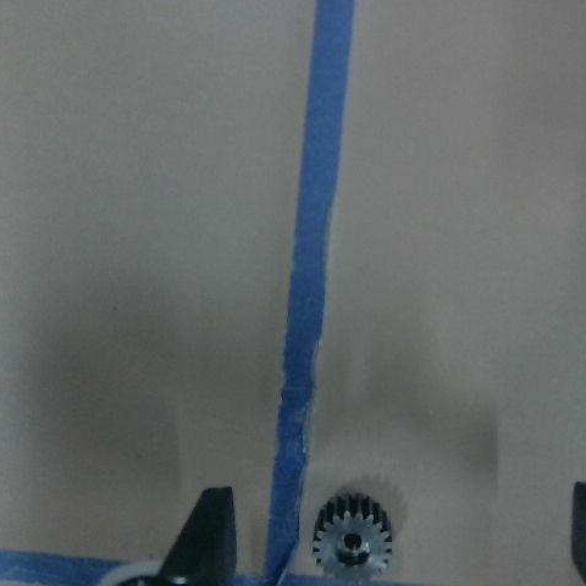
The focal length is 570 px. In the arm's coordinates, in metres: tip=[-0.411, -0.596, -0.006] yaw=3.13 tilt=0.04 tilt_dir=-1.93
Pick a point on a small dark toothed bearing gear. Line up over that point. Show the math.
Small dark toothed bearing gear: pixel (354, 537)
Going straight down, the gripper lands at: (399, 493)
Offset right in the picture ≈ -0.014 m
Offset up in the picture ≈ -0.010 m
Picture right, in the arm's axes = (cos(yaw), sin(yaw)) = (cos(3.13), sin(3.13)) = (-1.000, 0.012)
Picture up, in the arm's axes = (-sin(yaw), cos(yaw)) = (-0.012, -1.000)
Move = offset right · picture right + offset up · picture up = -0.014 · (-1.000, 0.012) + (-0.010) · (-0.012, -1.000) = (0.014, 0.010) m
New position = tip + move = (-0.411, -0.596) + (0.014, 0.010) = (-0.397, -0.586) m
Length of the move = √(0.014² + 0.010²) = 0.017 m
Lined up already (within 0.02 m)? 0.017 < 0.02, so yes
